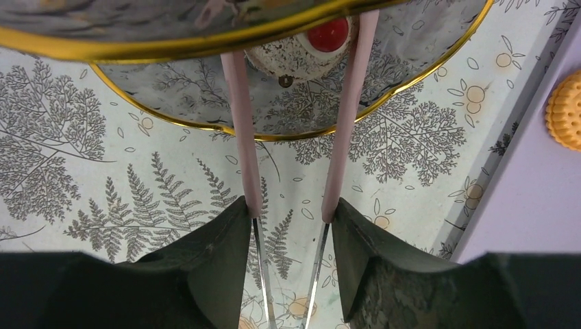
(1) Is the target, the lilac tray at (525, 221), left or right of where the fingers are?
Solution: right
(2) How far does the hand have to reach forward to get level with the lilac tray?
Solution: 0.4in
